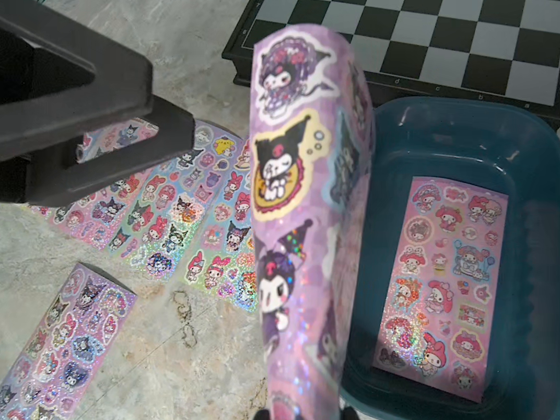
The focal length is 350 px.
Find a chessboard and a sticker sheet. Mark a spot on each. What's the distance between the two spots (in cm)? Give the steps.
Chessboard: pixel (467, 30), depth ≈ 35.1 cm
Sticker sheet: pixel (432, 346), depth ≈ 30.1 cm
Difference in the image plane ≈ 28.2 cm
Depth difference = 35.1 - 30.1 = 5.0 cm
Distance = √(difference in the image plane² + depth difference²) = √(28.2² + 5.0²) = 28.6 cm
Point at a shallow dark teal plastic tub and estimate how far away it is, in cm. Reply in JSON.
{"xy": [488, 145], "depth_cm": 32.7}
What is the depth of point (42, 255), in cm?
38.7
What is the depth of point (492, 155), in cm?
33.2
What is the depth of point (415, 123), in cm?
34.1
